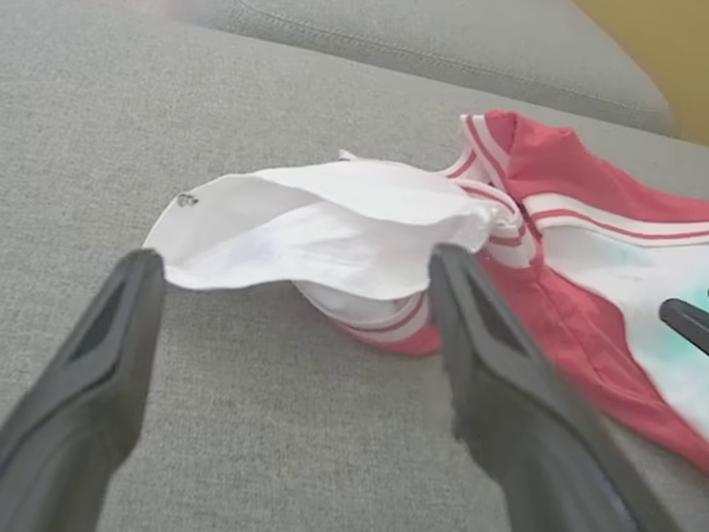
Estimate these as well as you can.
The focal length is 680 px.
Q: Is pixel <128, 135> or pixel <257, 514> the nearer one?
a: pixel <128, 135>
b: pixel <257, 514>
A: b
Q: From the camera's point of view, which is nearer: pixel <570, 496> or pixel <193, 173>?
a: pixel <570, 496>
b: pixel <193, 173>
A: a
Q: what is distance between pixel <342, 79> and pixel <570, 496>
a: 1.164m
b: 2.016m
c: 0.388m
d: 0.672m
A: c
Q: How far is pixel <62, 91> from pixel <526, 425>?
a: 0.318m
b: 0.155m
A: a
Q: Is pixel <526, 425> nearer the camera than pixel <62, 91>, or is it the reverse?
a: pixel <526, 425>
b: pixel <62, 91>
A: a
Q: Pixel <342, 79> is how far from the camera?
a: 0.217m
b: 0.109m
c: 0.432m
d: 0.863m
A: c
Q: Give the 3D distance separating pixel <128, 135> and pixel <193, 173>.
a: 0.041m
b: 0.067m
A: a
